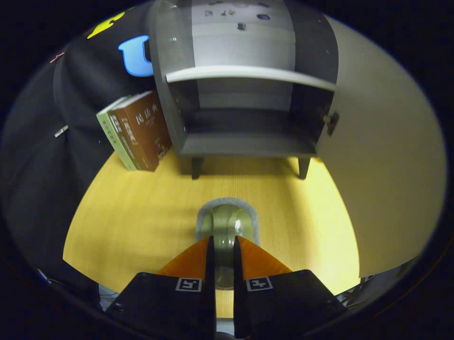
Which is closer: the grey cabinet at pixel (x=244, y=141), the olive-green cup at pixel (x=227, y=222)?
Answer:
olive-green cup
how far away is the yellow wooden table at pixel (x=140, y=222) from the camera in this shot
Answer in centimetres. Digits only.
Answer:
32.5
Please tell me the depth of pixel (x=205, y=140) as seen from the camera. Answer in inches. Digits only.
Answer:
14.3
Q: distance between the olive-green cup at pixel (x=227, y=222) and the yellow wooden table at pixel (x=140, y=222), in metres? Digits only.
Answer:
0.299
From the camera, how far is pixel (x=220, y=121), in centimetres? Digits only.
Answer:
43.7
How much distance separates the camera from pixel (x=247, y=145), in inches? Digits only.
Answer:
13.6
